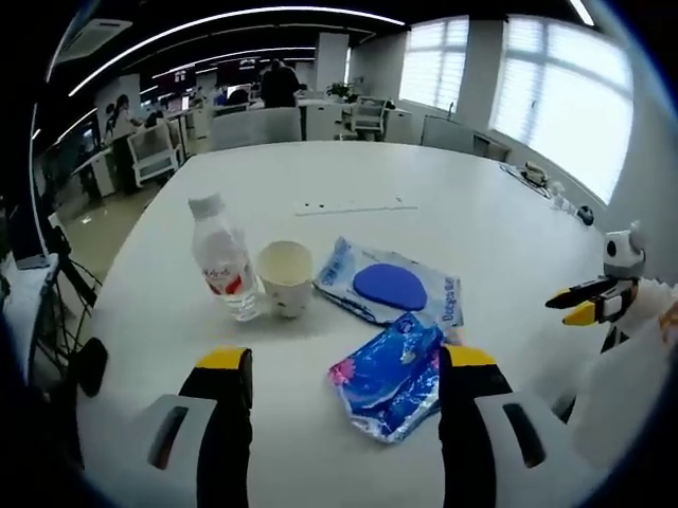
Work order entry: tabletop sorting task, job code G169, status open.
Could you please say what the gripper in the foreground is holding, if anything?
Nothing; its jaws are empty
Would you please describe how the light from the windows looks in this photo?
Very bright and washed out
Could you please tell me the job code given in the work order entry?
The job code is G169.
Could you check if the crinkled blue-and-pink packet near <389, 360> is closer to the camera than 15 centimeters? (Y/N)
N
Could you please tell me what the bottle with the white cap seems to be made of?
It seems to be made of clear plastic.
